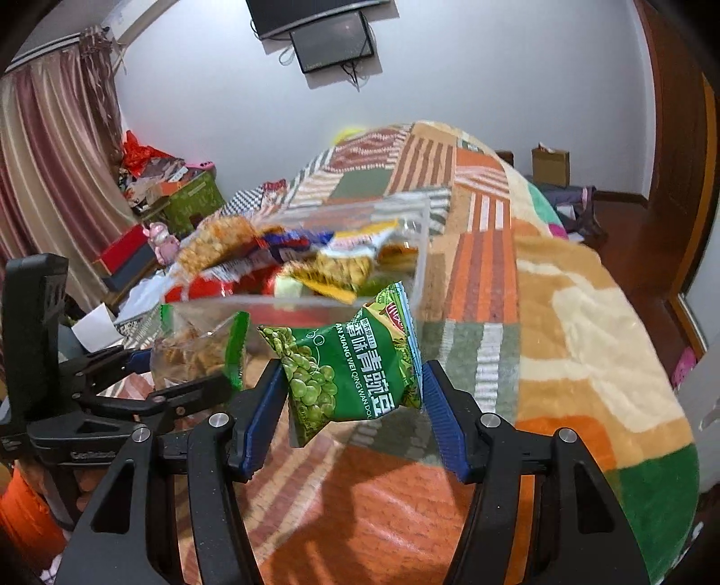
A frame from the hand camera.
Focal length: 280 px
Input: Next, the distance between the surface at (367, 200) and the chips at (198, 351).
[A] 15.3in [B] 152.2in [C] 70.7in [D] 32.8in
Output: [A] 15.3in
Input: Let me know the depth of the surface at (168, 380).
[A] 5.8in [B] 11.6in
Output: [A] 5.8in
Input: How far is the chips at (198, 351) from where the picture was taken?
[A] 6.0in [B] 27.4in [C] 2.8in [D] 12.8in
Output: [A] 6.0in
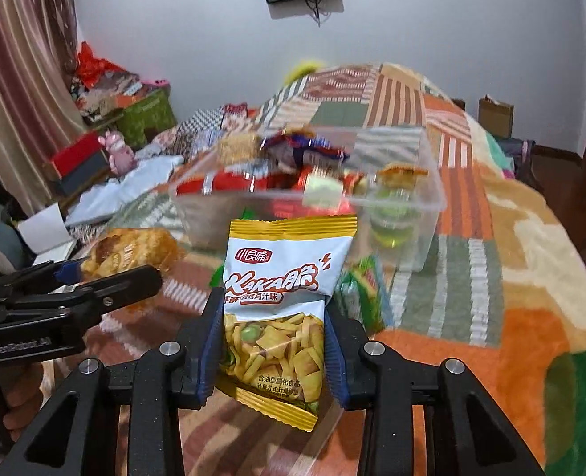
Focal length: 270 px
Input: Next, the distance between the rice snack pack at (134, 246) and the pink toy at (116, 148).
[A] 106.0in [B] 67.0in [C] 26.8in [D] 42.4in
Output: [D] 42.4in
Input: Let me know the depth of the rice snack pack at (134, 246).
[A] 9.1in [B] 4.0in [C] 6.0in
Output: [C] 6.0in
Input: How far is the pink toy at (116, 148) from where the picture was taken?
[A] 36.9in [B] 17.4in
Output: [A] 36.9in
